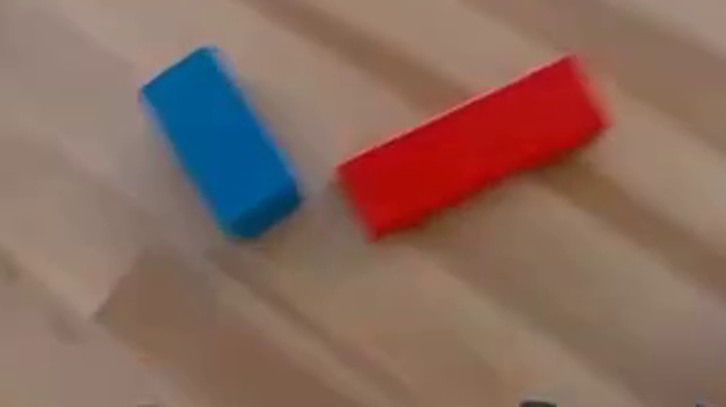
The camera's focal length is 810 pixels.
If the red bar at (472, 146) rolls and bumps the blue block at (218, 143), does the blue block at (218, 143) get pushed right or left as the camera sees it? left
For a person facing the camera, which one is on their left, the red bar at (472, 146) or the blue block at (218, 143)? the red bar
